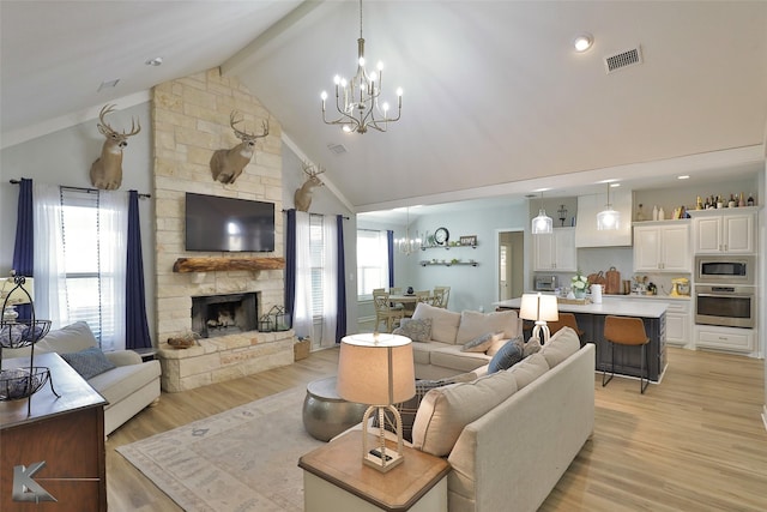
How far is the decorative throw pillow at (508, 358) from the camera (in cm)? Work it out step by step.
Edge pixels: (487, 368), (523, 344)
Actual size ≈ 32.8 cm
Apparent size = √((523 - 487)² + (368 - 344)²) = 43 px
Focal length ≈ 380 px
Depth = focal length · actual size / apparent size = 380 · 32.8 / 43 = 289.9 cm
